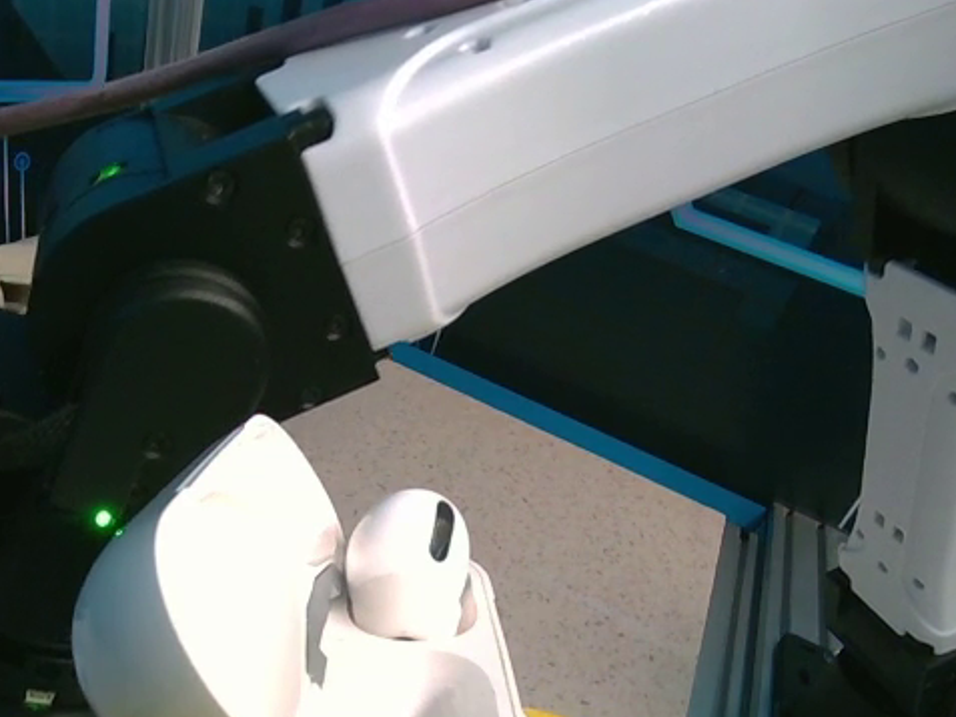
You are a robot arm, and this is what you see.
If the robot turns its camera a little to the right, does the white charging case at 225,659 move toward the middle of the view?
A) no B) yes
A)
Reading the photo right to left like a line of Arabic text, do you come to the white charging case at 225,659 before or after the photo's centre?
A) before B) after
B)
